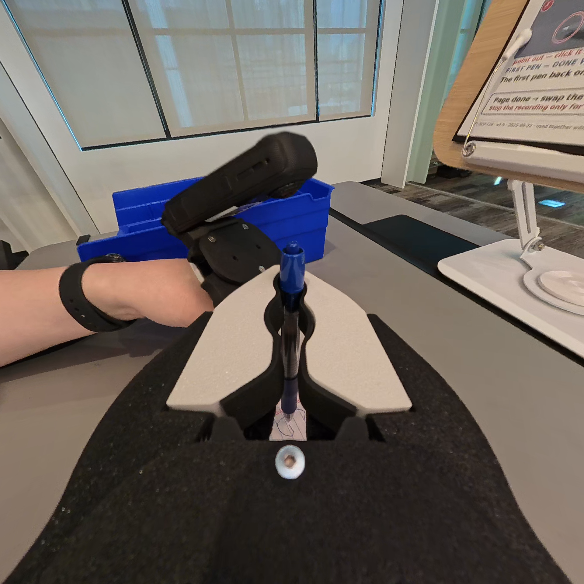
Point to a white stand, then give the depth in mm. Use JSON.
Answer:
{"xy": [521, 278], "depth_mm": 290}

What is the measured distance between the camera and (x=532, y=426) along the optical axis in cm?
16.9

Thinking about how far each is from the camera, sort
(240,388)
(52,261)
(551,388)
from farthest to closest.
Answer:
(52,261) > (551,388) > (240,388)

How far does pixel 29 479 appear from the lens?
0.553 feet

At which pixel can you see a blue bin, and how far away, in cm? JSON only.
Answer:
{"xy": [292, 222], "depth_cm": 30.9}

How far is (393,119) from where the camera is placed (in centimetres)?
291.2

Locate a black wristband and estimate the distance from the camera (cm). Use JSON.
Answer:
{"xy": [79, 295], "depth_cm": 18.9}

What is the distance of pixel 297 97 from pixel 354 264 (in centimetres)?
294.2

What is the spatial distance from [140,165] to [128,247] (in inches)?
102.97

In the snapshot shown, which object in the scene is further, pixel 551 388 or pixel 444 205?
pixel 444 205

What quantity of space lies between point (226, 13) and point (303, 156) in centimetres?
297.4

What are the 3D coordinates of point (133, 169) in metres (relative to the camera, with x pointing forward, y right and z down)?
(2.256, -1.461, -1.127)

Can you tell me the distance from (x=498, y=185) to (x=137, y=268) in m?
3.946

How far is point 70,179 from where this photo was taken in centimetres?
211.6

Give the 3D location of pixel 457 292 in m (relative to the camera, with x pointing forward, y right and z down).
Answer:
(0.286, 0.192, 0.001)

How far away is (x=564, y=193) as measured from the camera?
8.278 feet

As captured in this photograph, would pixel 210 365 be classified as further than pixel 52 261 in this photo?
No

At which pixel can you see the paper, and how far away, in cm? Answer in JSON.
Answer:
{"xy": [289, 426], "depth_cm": 18.1}

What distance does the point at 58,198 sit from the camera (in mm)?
1857

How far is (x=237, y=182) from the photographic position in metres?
0.144

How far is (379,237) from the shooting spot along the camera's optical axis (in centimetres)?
41.4

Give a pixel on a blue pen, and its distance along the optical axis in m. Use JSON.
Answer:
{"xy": [290, 347], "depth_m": 0.130}
